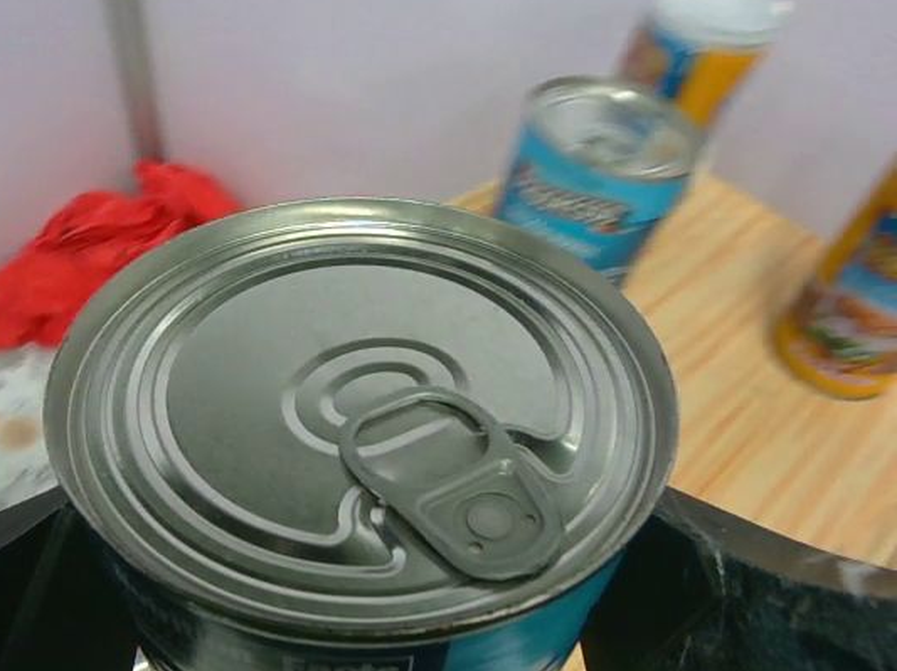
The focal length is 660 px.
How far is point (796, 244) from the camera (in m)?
0.441
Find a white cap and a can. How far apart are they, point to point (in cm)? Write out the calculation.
White cap: pixel (712, 9), depth ~ 33.4 cm
Can: pixel (360, 436), depth ~ 8.2 cm
Offset across the image ~ 26.1 cm
Depth offset = 33.4 - 8.2 = 25.2 cm
Distance = sqrt(offset across the image**2 + depth offset**2) = sqrt(26.1**2 + 25.2**2) = 36.3 cm
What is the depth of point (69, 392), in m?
0.086
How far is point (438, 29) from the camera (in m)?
0.556
